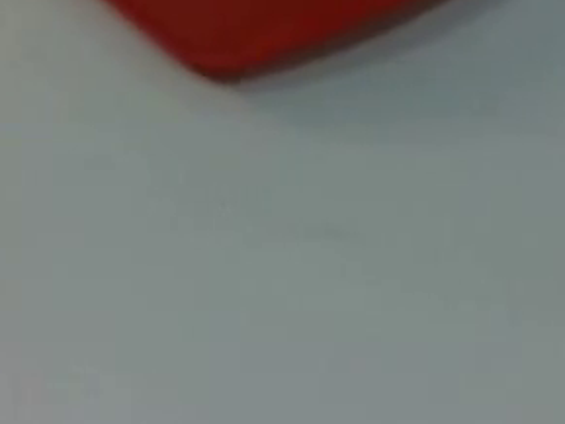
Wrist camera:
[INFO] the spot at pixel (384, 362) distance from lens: 0.47 m
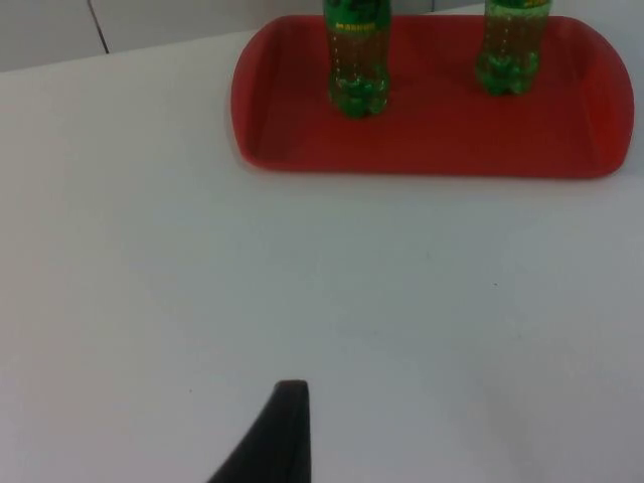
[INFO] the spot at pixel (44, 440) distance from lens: 0.42 m
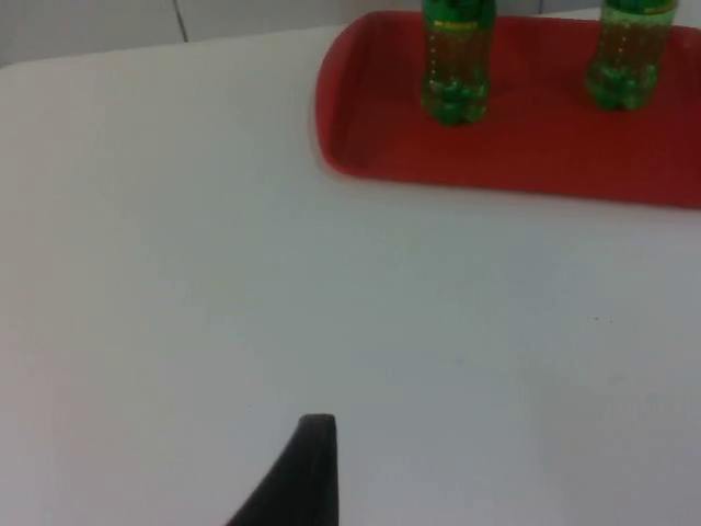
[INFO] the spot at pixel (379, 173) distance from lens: 0.57 m
